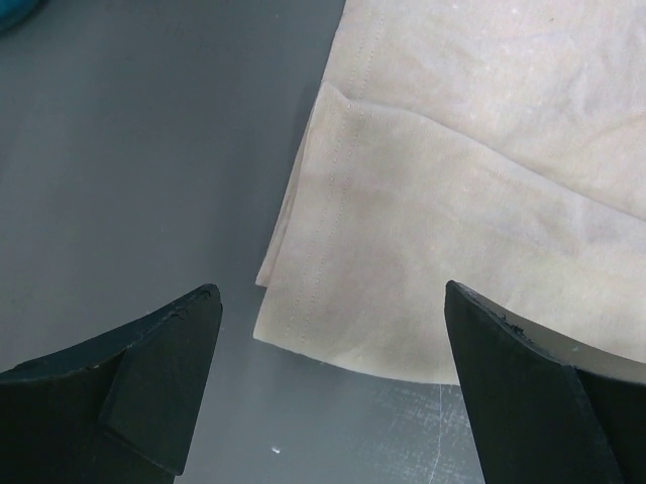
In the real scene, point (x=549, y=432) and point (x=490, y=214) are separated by 13.2 cm, point to point.
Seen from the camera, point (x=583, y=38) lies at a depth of 19.6 cm.
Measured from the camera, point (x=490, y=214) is 19.2 cm away.
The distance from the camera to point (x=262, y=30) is 20.1 cm.
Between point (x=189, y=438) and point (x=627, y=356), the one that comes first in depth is point (x=189, y=438).
